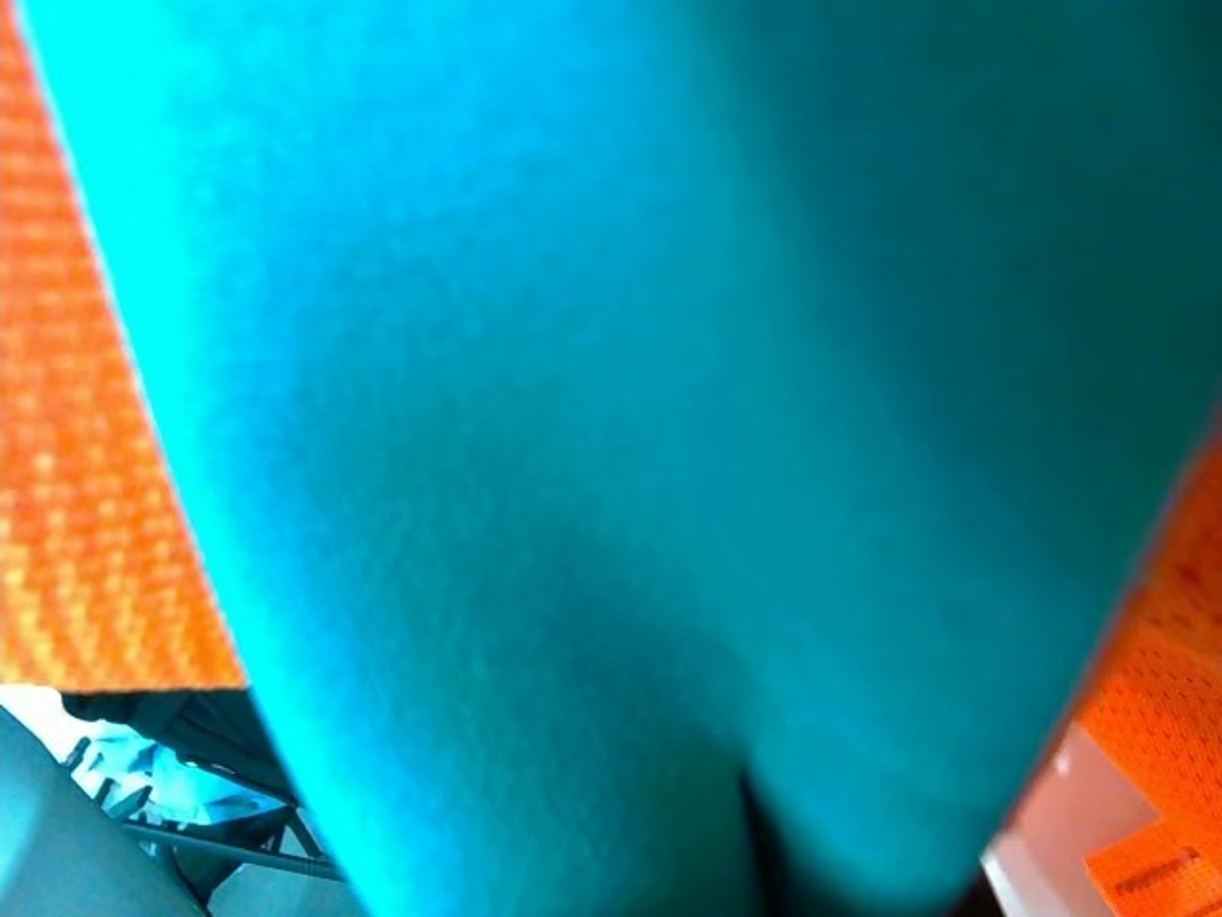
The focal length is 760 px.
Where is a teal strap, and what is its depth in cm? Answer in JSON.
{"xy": [613, 419], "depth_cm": 5.5}
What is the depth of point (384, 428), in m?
0.05
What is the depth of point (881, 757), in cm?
6.3
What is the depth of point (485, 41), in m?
0.05
